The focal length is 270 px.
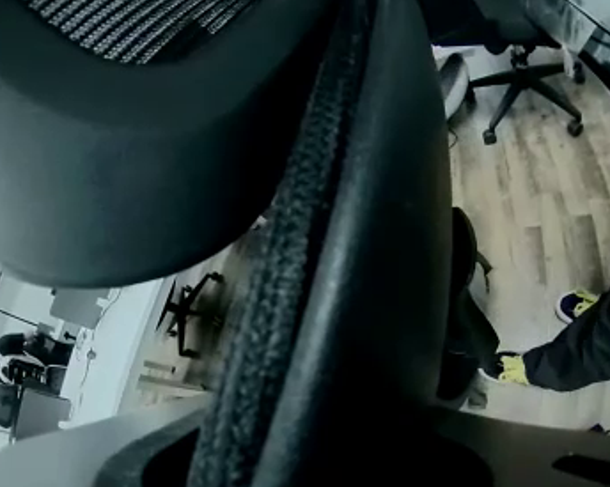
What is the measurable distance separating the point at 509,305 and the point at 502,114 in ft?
2.981

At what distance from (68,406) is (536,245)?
2181mm

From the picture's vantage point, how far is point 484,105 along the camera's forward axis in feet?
4.165

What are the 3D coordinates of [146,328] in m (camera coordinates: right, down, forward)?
(-0.518, 0.278, 0.766)

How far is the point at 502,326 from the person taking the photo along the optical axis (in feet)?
2.718

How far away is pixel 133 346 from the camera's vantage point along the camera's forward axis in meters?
0.734

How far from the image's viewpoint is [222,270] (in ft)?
7.109

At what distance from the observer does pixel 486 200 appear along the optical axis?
1066mm

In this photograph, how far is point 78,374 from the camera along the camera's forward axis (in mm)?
1028

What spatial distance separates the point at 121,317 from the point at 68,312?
362 millimetres

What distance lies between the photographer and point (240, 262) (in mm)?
2062

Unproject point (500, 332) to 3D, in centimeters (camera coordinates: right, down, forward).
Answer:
(70.9, 30.9, 82.5)

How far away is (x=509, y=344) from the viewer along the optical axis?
2.593ft

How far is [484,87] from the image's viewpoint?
4.324ft

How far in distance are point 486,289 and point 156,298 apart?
1.200 metres

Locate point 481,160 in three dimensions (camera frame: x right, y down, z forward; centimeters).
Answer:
(85.4, -40.8, 115.8)

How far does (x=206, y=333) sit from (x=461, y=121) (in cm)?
219.5
